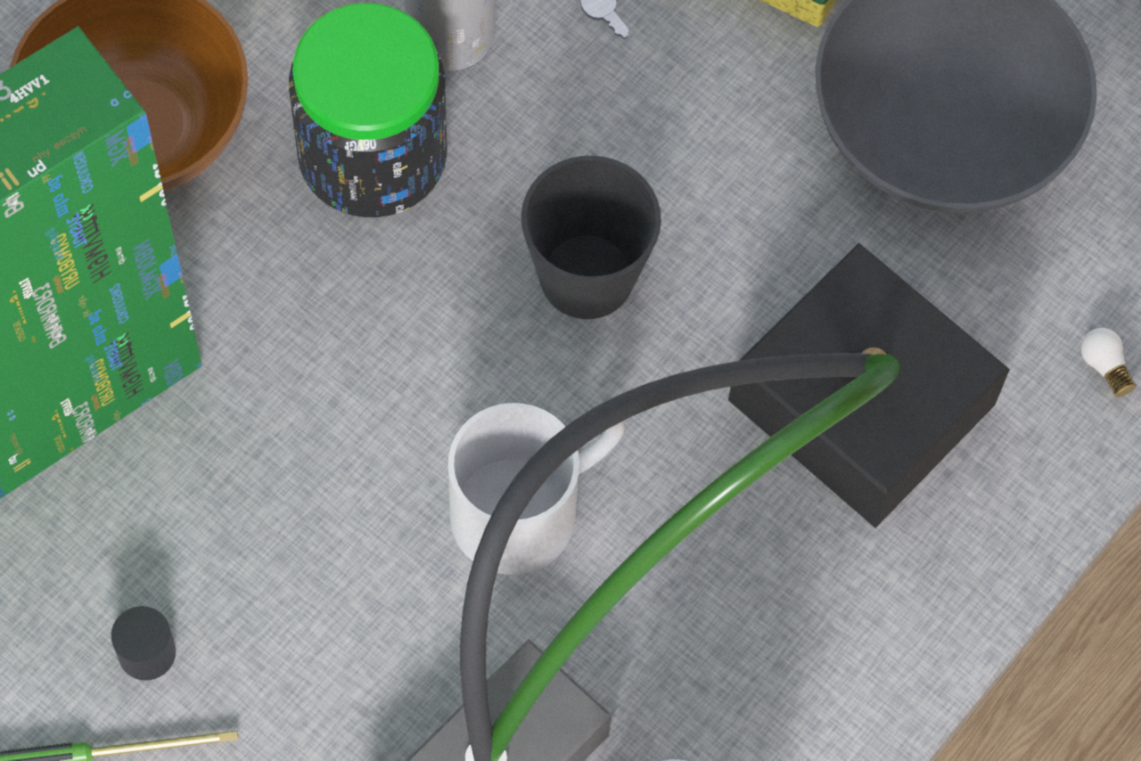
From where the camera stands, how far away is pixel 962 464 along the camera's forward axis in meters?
1.68

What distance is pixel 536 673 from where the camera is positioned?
1.48m

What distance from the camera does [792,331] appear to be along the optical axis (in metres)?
1.65

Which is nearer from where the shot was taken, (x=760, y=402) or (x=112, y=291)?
(x=112, y=291)

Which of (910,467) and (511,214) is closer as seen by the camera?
(910,467)

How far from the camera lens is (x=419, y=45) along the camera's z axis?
1.65 meters

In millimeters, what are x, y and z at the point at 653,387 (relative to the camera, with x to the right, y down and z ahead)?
(42, 3, 1503)

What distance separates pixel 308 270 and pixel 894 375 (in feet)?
1.33

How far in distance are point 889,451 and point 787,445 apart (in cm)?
26.5

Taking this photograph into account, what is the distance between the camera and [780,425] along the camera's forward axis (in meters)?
1.65

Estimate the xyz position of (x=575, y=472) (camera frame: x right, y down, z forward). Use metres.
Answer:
(0.003, 0.049, 1.585)

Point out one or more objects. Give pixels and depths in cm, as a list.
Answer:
- cylinder (143,642): 159.0 cm
- cup (589,233): 172.1 cm

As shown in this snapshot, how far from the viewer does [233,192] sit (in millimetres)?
1732

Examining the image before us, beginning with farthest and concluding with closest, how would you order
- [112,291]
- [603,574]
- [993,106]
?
[993,106] > [603,574] > [112,291]

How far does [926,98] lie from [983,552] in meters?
0.28

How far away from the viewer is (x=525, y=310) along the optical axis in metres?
1.71

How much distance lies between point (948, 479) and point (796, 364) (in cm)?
14.1

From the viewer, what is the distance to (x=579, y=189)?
168.3 cm
